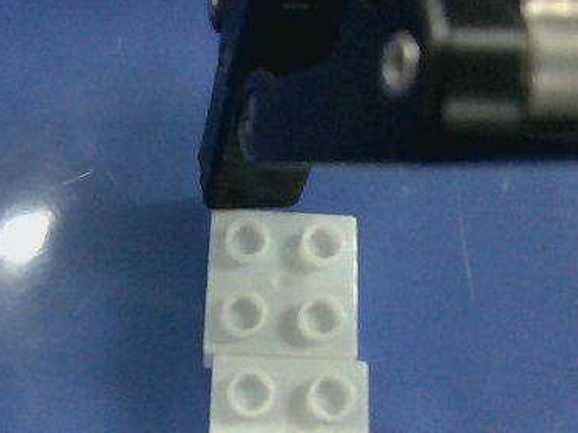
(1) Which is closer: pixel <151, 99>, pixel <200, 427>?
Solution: pixel <200, 427>
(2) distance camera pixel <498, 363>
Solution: 0.173 meters
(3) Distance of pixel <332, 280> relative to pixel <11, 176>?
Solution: 0.084 meters
